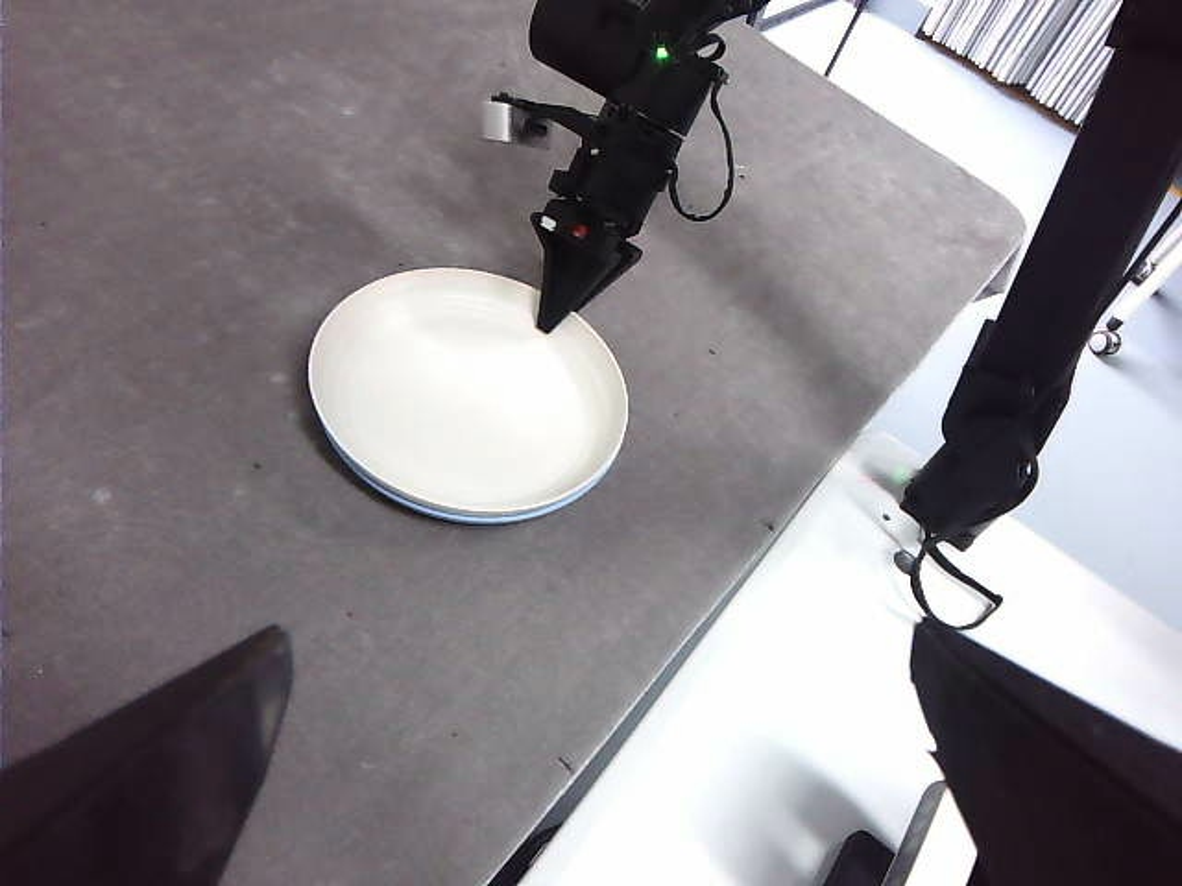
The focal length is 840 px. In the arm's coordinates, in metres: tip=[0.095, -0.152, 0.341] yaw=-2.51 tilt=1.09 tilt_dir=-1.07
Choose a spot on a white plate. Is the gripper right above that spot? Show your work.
White plate: at (473, 416)
Going straight down, the gripper lands: below the image
Offset right in the image ≈ -0.018 m
Offset up in the image ≈ 0.319 m
Image right, in the arm's axes = (cos(yaw), sin(yaw)) = (cos(-2.51), sin(-2.51)) = (-0.807, -0.590)
Image up, in the arm's axes = (-sin(yaw), cos(yaw)) = (0.590, -0.807)
Move = offset right * image right + offset up * image up = -0.018 * (-0.807, -0.590) + 0.319 * (0.590, -0.807) = (0.203, -0.247) m
New position = tip + move = (0.095, -0.152) + (0.203, -0.247) = (0.298, -0.399) m
Length of the move = sqrt(0.203^2 + (-0.247)^2) = 0.320 m
Lined up (within 0.02 m)? 0.320 >= 0.02, so no
